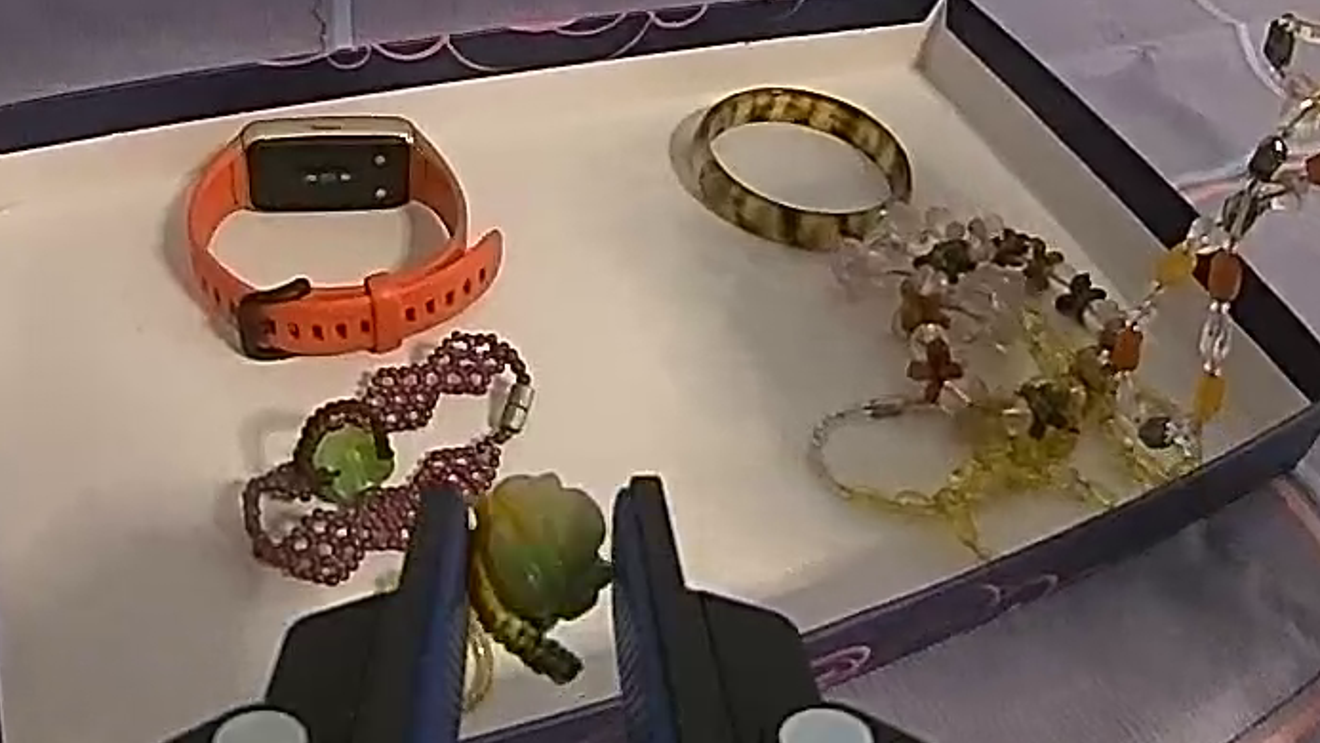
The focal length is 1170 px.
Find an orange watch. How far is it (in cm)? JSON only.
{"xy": [286, 164], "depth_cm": 28.0}
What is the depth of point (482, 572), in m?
0.12
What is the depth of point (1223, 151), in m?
0.35
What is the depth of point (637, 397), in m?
0.25
